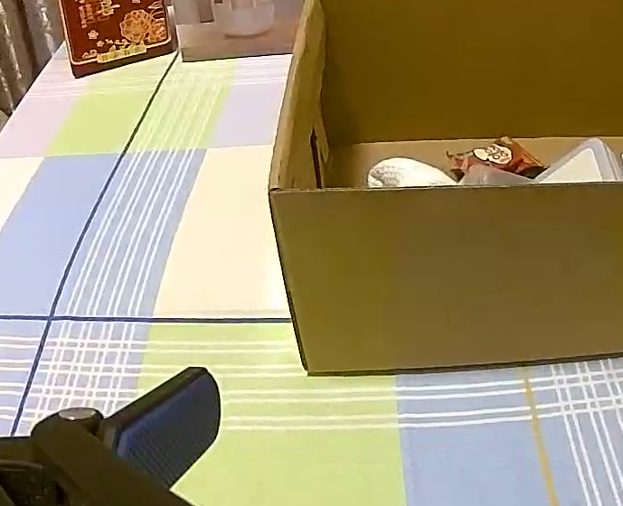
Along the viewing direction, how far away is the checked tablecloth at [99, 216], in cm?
48 centimetres
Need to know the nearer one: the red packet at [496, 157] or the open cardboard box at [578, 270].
the open cardboard box
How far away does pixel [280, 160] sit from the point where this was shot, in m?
0.29 metres
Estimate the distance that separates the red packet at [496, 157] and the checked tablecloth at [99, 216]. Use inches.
11 inches
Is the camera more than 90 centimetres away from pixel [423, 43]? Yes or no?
no
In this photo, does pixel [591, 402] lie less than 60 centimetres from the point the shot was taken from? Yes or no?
yes
